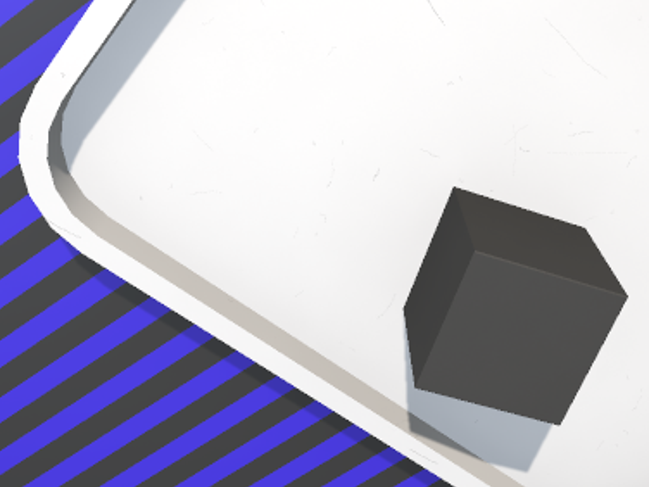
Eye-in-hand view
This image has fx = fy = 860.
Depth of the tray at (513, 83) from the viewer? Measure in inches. 9.0 inches
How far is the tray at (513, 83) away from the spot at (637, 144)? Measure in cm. 4.1 centimeters
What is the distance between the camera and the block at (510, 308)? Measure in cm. 21.1 centimeters
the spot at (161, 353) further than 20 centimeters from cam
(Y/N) Y
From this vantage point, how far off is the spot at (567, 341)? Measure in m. 0.215 meters
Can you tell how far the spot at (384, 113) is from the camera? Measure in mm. 233 millimeters
